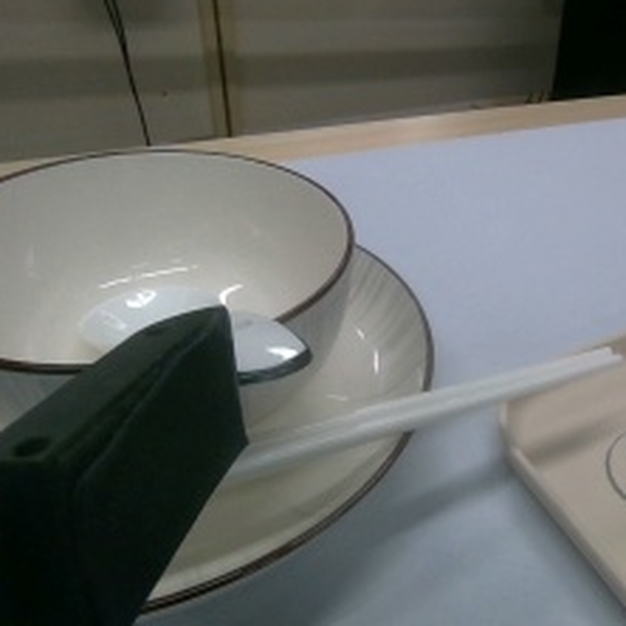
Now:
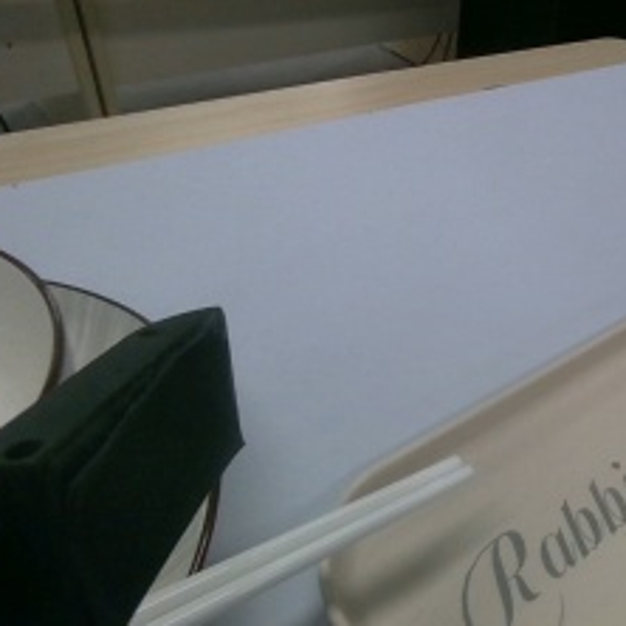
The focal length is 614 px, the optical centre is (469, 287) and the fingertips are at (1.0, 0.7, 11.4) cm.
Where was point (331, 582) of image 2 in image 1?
[507, 432]
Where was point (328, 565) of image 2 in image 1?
[505, 417]
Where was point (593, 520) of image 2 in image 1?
out of view
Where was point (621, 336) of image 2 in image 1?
out of view
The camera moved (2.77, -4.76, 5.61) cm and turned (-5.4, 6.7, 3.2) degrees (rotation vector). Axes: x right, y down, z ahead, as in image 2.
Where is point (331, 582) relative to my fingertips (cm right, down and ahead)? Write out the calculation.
Match in image 1: (507, 432)
Lens distortion: small
Corrected for the turn = (507, 432) rotated by (5.4, -6.7, -3.2) degrees = (441, 372)
Shift in y = 372 - 582 = -210 px
Pixels from centre = 372 - 287 = 85 px
Depth = (focal length * move down - pixels from centre * move ahead) / shift = (614 * (-4.76) - 85 * 5.61) / (-210) = (-2922.64 - 476.85) / (-210) = -3399.49 / (-210) = 16.2 cm
Right of the camera = (x - centre x) * depth / focal length = (331 - 469) * 16.2 / 614 = -3.6 cm
Down from the camera = (y - centre y) * depth / focal length = (582 - 287) * 16.2 / 614 = 7.8 cm
From the fingertips = (right, down, depth) - fingertips = (-3.6, 7.8, 16.2) - (1.0, 0.7, 11.4) = (-4.6, 7.1, 4.8) cm
Would closing now pinch that exact spot? no
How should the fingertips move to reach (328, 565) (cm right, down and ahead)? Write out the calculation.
Match in image 1: (505, 417)
Lens distortion: small
Corrected for the turn = (505, 417) rotated by (5.4, -6.7, -3.2) degrees = (439, 357)
Shift in y = 357 - 565 = -208 px
Pixels from centre = 357 - 287 = 70 px
Depth = (focal length * move down - pixels from centre * move ahead) / shift = (614 * (-4.76) - 70 * 5.61) / (-208) = (-2922.64 - 392.7) / (-208) = -3315.34 / (-208) = 15.9 cm
Right of the camera = (x - centre x) * depth / focal length = (328 - 469) * 15.9 / 614 = -3.7 cm
Down from the camera = (y - centre y) * depth / focal length = (565 - 287) * 15.9 / 614 = 7.2 cm
From the fingertips = (right, down, depth) - fingertips = (-3.7, 7.2, 15.9) - (1.0, 0.7, 11.4) = (-4.7, 6.5, 4.5) cm
Would closing now pinch that exact spot? no
